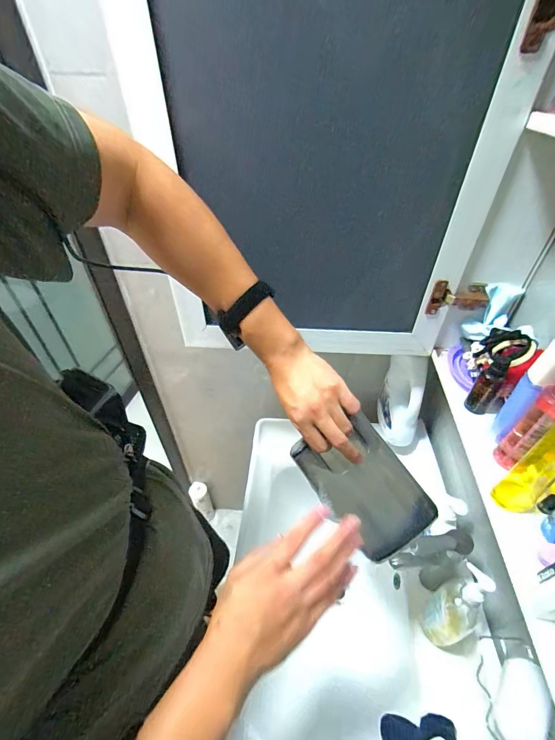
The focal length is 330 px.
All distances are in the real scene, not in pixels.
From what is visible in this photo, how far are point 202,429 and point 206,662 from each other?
86.0 cm

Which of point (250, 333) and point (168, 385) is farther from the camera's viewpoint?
point (168, 385)

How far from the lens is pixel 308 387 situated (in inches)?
16.11

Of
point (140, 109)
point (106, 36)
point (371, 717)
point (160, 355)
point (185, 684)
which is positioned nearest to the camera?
point (185, 684)

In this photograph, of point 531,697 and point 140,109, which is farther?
point 140,109

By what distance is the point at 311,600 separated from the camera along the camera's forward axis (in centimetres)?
28.7

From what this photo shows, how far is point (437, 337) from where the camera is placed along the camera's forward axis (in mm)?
629

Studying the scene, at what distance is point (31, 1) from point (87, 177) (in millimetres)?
521

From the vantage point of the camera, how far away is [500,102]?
0.45 m

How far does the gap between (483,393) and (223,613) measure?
1.509ft

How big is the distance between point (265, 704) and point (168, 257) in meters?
0.72

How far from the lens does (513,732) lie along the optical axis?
344 mm

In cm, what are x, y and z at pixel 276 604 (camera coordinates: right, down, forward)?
(-0.1, 22.3, 28.1)

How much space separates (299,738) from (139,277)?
932 millimetres

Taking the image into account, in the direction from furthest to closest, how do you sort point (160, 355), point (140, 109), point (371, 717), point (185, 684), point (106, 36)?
point (160, 355) → point (140, 109) → point (106, 36) → point (371, 717) → point (185, 684)

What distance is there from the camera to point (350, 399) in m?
0.41

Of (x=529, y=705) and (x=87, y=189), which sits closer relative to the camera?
(x=87, y=189)

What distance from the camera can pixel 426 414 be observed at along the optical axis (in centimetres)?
84.8

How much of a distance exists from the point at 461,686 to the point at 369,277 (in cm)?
72.6

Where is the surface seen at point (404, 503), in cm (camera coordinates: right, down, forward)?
(18.3, 19.5, 44.1)

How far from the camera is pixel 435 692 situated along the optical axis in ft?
1.56

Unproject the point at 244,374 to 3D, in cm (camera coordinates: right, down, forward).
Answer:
(-9.4, 2.2, 94.4)

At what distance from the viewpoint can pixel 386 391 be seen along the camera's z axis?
2.794 ft
